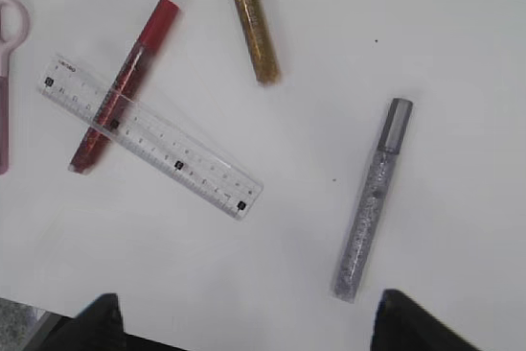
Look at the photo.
- Because of the red glue at x=125, y=85, which side of the frame is the safe lane, left or right?
- Right
- Does the left side of the frame lie nearer to the silver glue at x=373, y=199 than the right side does?
- No
- If this photo were flipped horizontally, left to right, would the red glue at x=125, y=85 be on the left or right side of the gold glue at x=257, y=37?
- Right
- Scanning the photo from top to bottom, do you reach the red glue at x=125, y=85 after the silver glue at x=373, y=199?
- No
- To move the silver glue at x=373, y=199 onto the spot of the gold glue at x=257, y=37 by the shortest path, which way does it go in the image, right or left?
- Left
